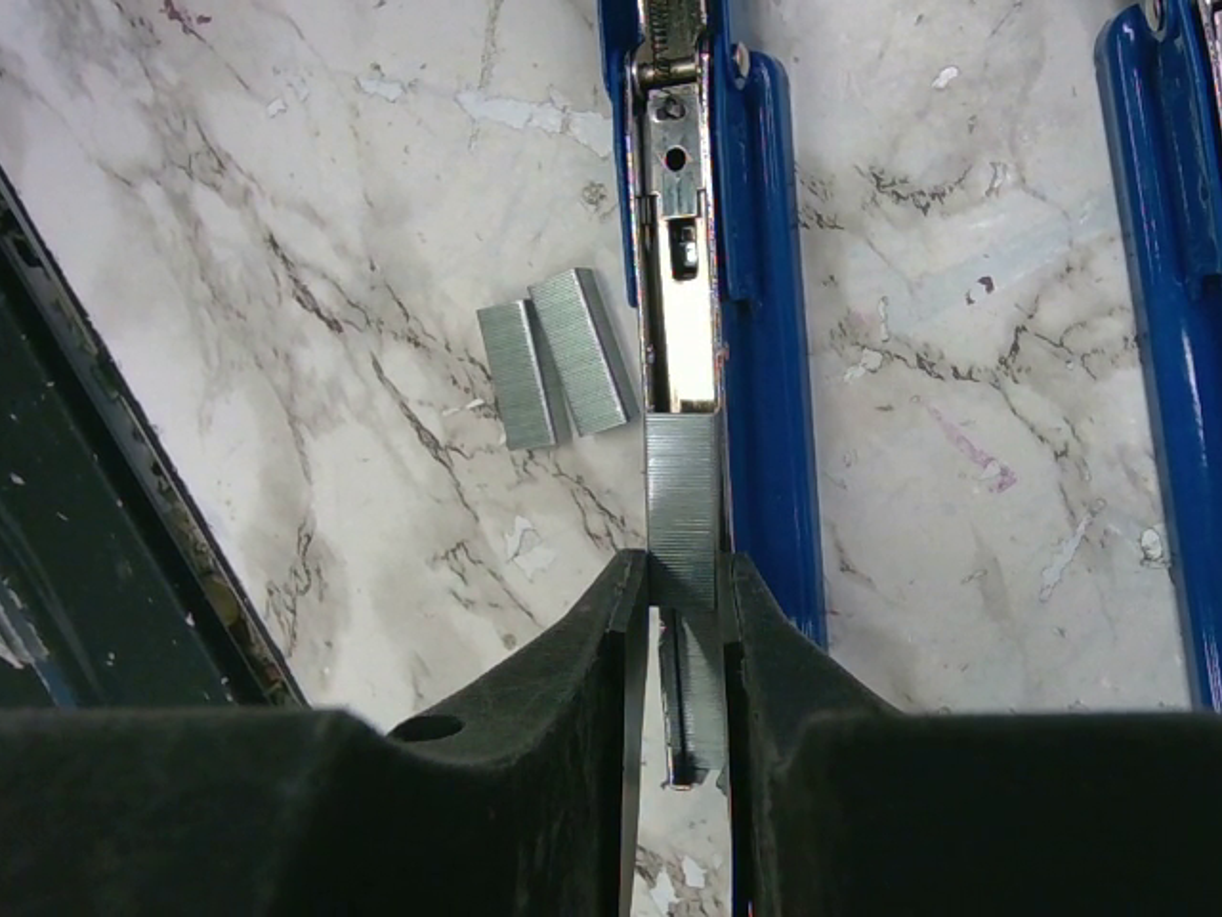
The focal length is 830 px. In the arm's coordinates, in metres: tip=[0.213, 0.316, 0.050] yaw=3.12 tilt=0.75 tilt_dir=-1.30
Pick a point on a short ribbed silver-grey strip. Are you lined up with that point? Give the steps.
Short ribbed silver-grey strip: at (569, 310)
Spot straight below the gripper: (690, 568)
Gap right in the picture ≈ -0.036 m
Gap up in the picture ≈ 0.046 m
Picture right, in the arm's axes = (cos(yaw), sin(yaw)) = (cos(3.12), sin(3.12)) = (-1.000, 0.022)
Picture up, in the arm's axes = (-sin(yaw), cos(yaw)) = (-0.022, -1.000)
Move = gap right × picture right + gap up × picture up = -0.036 × (-1.000, 0.022) + 0.046 × (-0.022, -1.000) = (0.035, -0.047) m
Target = tip + move = (0.213, 0.316) + (0.035, -0.047) = (0.248, 0.269) m
Length of the move = √(0.035² + (-0.047)²) = 0.059 m
Lined up (within 0.02 m)? 0.059 ≥ 0.02, so no
